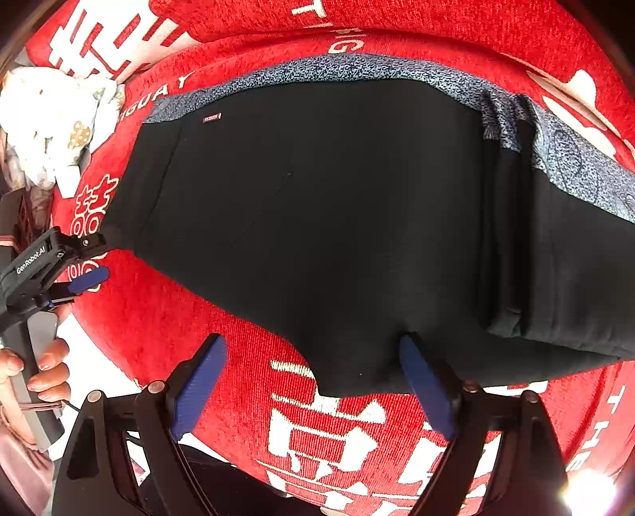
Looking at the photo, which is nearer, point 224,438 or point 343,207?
point 343,207

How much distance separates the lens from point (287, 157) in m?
0.140

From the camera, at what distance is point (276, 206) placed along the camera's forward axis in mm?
143

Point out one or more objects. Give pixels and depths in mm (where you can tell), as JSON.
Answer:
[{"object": "white crumpled cloth", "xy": [52, 128]}, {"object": "grey patterned waistband", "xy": [356, 72], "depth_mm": 117}, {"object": "red cloth", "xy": [166, 317], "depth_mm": 206}, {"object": "pants", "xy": [337, 222], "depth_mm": 130}]

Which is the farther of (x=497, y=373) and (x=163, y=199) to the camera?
(x=163, y=199)

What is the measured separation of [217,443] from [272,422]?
0.104 meters

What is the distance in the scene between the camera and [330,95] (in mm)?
129

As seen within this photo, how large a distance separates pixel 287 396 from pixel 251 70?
0.300m

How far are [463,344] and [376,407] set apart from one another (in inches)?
2.73

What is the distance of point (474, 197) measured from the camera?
0.361 feet

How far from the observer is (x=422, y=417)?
0.128 metres

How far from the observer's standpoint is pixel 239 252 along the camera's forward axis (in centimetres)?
15.1

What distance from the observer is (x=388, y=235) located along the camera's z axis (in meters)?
0.121

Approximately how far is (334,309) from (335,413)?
0.079m

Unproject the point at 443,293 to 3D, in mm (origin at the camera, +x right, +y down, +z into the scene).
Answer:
(65, 13, 114)

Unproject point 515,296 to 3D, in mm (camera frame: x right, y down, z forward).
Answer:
(96, 13, 89)

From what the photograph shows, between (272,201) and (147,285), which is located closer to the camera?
(272,201)

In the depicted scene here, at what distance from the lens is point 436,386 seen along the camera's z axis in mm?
72
